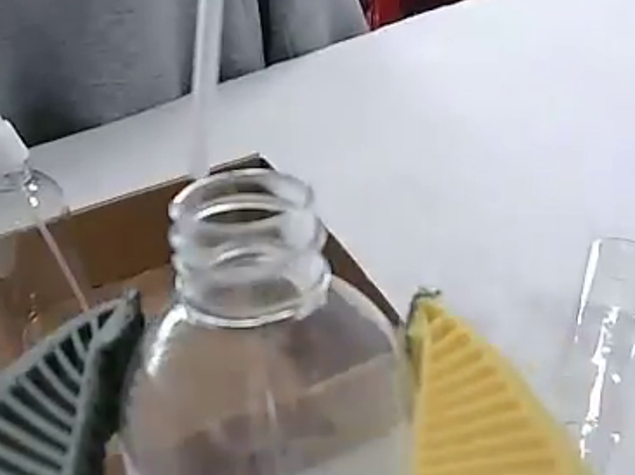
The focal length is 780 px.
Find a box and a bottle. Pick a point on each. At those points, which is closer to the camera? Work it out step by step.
Box: at (117, 243), depth ≈ 41.2 cm
Bottle: at (264, 434), depth ≈ 10.1 cm
Comparison: 10.1 < 41.2
Closer to the camera: bottle
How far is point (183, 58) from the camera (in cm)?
57.9
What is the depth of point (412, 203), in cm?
44.7
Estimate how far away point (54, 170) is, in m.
0.523
